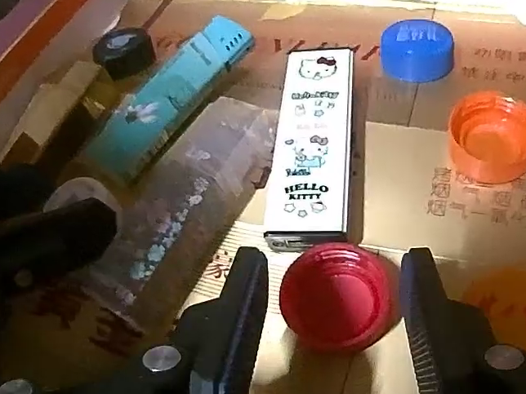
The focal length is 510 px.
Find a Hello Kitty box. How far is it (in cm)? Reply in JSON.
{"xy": [316, 135], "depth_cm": 16.3}
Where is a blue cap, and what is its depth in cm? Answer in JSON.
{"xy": [416, 50], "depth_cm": 19.1}
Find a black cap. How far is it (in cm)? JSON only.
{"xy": [124, 53], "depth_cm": 21.3}
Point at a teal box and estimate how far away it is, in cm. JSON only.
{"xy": [167, 103], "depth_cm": 18.3}
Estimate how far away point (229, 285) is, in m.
0.103
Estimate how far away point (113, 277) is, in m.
0.130
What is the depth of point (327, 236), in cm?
14.3
